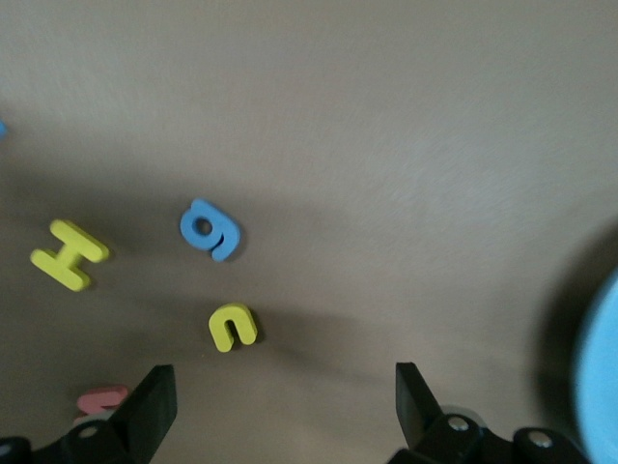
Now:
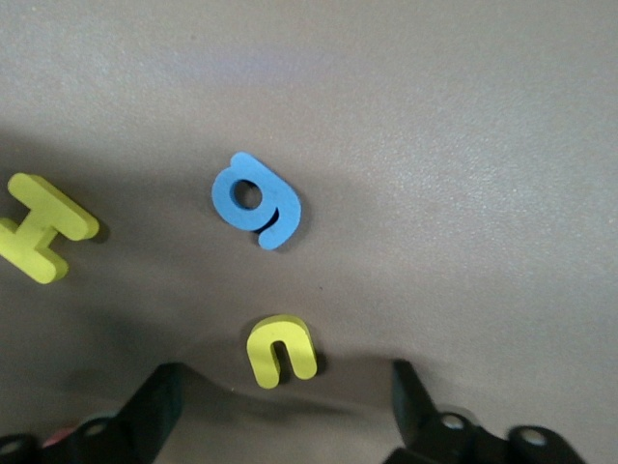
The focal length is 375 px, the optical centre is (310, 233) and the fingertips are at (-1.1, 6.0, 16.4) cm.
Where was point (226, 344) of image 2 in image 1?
[195, 324]
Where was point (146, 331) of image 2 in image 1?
[143, 319]
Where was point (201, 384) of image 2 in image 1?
[180, 352]
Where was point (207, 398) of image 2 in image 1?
[185, 362]
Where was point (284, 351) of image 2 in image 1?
[233, 327]
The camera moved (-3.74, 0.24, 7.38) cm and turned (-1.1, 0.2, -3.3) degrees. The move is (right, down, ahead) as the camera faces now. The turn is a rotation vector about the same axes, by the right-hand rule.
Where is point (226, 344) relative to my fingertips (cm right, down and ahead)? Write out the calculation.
Match in image 1: (195, 324)
Lens distortion: small
Without the rotation = (195, 324) rotated by (1.1, -0.2, 3.3) degrees = (189, 310)
Shift in x = 189 − 226 = -37 px
Pixels from centre = 189 − 310 = -121 px
Depth = (focal length × move right − pixels from centre × move ahead) / shift = (375 × (-3.74) − (-121) × 7.38) / (-37) = (-1402.5 − (-892.98)) / (-37) = -509.52 / (-37) = 13.8 cm
Right of the camera = (x − centre x) × depth / focal length = (226 − 310) × 13.8 / 375 = -3.1 cm
Down from the camera = (y − centre y) × depth / focal length = (344 − 233) × 13.8 / 375 = 4.1 cm
Offset = (right, down, depth) − fingertips = (-3.1, 4.1, 13.8) − (-1.1, 6.0, 16.4) = (-2.0, -1.9, -2.6) cm
Between the fingers? no
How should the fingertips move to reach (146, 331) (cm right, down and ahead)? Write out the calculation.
Match in image 1: (143, 319)
Lens distortion: small
Without the rotation = (143, 319) rotated by (1.1, -0.2, 3.3) degrees = (138, 302)
Shift in y = 302 − 331 = -29 px
Pixels from centre = 302 − 233 = 69 px
Depth = (focal length × move down − pixels from centre × move ahead) / shift = (375 × 0.24 − 69 × 7.38) / (-29) = (90 − 509.22) / (-29) = -419.22 / (-29) = 14.5 cm
Right of the camera = (x − centre x) × depth / focal length = (146 − 310) × 14.5 / 375 = -6.3 cm
Down from the camera = (y − centre y) × depth / focal length = (331 − 233) × 14.5 / 375 = 3.8 cm
Offset = (right, down, depth) − fingertips = (-6.3, 3.8, 14.5) − (-1.1, 6.0, 16.4) = (-5.2, -2.2, -1.9) cm
Between the fingers? no
